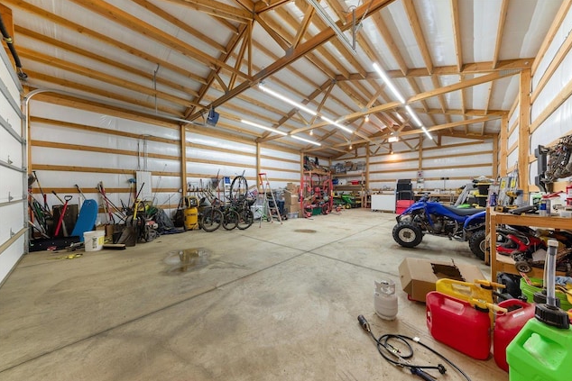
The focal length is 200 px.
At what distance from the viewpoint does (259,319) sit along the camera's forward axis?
1750 mm

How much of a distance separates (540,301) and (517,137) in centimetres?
545

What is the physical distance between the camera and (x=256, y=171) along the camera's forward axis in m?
8.84

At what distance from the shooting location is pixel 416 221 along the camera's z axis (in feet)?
13.3

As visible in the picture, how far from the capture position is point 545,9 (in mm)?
2569

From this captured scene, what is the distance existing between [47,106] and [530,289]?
8295 mm

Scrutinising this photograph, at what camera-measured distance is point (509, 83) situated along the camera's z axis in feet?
14.6

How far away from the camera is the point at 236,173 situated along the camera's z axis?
8087 millimetres

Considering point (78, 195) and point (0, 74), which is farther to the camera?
point (78, 195)

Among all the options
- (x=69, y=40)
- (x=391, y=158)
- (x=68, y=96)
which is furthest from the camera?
(x=391, y=158)

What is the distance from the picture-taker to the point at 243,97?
6.13m

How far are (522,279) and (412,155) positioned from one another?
1045 centimetres

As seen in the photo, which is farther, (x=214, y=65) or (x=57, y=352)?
(x=214, y=65)

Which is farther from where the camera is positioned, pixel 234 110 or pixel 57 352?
pixel 234 110

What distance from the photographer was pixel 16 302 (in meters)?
2.05

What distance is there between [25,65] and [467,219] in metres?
8.76

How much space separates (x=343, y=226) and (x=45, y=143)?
774 centimetres

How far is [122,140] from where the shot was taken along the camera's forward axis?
5.45 metres

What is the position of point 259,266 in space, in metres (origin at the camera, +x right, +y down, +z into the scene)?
(-0.40, 1.13, 2.96)

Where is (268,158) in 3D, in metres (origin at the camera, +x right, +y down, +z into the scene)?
(-0.83, -1.50, 9.47)

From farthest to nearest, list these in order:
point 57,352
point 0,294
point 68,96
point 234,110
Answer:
point 234,110
point 68,96
point 0,294
point 57,352

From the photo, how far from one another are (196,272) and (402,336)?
246 cm

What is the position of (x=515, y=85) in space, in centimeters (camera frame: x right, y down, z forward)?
(511, -235, 443)
